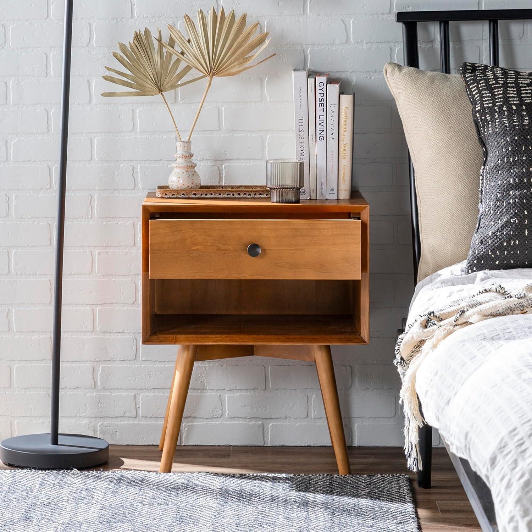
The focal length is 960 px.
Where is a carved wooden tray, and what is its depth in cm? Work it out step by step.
Pixel: (215, 192)
Edge pixels: (156, 193), (269, 191)
Span in pixels = √((269 − 156)² + (193 − 191)²) = 113 px
True span ≈ 25.9 cm
Depth = focal length × true span / span in pixels = 960 × 25.9 / 113 = 220.0 cm
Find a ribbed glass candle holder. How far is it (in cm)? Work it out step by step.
Pixel: (284, 179)
Edge pixels: (282, 159), (287, 203)
Span in pixels = √((287 − 282)² + (203 − 159)²) = 44 px
True span ≈ 9.8 cm
Depth = focal length × true span / span in pixels = 960 × 9.8 / 44 = 213.8 cm
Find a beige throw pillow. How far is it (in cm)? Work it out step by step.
Pixel: (440, 160)
Edge pixels: (425, 71), (453, 264)
Span in pixels = √((453 − 425)² + (264 − 71)²) = 195 px
True span ≈ 41.9 cm
Depth = focal length × true span / span in pixels = 960 × 41.9 / 195 = 206.3 cm
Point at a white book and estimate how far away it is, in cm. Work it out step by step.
Pixel: (301, 126)
Edge pixels: (298, 70), (306, 199)
Span in pixels = √((306 − 298)² + (199 − 70)²) = 129 px
True span ≈ 29.4 cm
Depth = focal length × true span / span in pixels = 960 × 29.4 / 129 = 218.8 cm
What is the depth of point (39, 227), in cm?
238.1
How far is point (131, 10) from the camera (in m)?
2.307
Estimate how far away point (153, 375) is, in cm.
242.2
